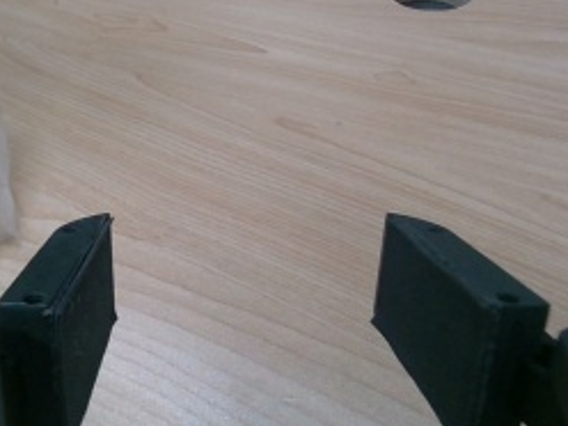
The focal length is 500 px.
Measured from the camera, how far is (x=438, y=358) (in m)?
0.089

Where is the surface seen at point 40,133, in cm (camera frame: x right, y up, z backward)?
(-12.7, 4.1, -24.3)

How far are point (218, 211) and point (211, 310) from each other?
0.047 meters

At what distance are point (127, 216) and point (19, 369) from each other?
0.484ft

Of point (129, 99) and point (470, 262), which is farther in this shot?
point (129, 99)

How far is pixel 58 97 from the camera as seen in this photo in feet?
0.865

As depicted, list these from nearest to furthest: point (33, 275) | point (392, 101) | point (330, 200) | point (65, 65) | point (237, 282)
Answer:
point (33, 275), point (237, 282), point (330, 200), point (392, 101), point (65, 65)

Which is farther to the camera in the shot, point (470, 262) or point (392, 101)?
point (392, 101)

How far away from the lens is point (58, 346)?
0.065 metres

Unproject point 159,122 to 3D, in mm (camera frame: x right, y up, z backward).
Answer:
(-64, 46, -248)

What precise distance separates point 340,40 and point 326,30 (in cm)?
1.4

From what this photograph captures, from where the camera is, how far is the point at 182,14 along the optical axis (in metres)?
0.320

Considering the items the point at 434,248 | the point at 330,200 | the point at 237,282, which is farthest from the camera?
the point at 330,200

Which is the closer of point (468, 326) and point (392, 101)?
point (468, 326)

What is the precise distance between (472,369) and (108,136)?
20.9 centimetres

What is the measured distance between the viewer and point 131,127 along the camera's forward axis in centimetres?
24.6

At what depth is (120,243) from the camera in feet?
0.648

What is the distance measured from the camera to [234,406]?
0.156m

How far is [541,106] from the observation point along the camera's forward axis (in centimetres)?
25.0

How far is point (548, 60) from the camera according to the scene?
27.5 centimetres

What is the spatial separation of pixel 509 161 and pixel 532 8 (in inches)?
5.31

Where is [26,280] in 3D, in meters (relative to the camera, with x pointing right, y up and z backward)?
(-0.039, -0.010, -0.070)
